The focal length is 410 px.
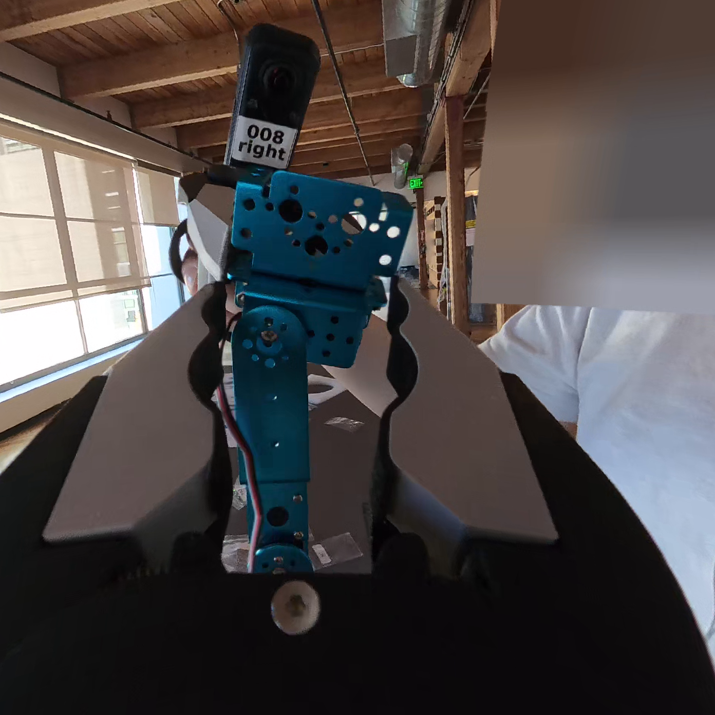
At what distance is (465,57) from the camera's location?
354.9 centimetres

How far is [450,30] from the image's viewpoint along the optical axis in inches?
139.17

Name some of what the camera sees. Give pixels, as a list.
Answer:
- red-and-white wire [249,459]

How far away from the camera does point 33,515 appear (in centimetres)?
6.1

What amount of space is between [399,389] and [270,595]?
0.064 m

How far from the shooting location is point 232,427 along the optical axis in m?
0.138

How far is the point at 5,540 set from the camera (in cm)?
5.8

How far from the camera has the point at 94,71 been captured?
11.979ft

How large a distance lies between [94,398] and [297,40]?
9.14 inches

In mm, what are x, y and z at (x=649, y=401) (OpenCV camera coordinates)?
(175, 24, 280)

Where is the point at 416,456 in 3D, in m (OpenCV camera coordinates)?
(0.010, 0.017, 0.077)

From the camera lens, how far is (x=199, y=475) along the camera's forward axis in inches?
2.75

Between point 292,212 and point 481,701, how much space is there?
117 millimetres

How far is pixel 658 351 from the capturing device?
0.909ft

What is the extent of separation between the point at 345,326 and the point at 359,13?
14.701 feet
